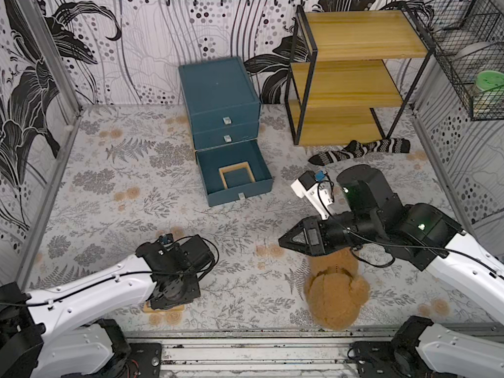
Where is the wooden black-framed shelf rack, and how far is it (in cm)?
(339, 68), 113.6 cm
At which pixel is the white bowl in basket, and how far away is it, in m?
(484, 56), 0.805 m
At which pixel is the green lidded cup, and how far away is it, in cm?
(487, 80), 80.9 cm
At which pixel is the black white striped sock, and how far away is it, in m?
(354, 149), 1.094 m
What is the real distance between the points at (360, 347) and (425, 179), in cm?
52.3
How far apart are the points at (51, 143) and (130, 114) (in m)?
0.259
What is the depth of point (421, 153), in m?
1.114
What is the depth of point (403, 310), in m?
0.817
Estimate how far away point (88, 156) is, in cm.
111.2
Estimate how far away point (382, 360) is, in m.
0.749
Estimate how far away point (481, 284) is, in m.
0.448
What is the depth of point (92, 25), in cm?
103.1
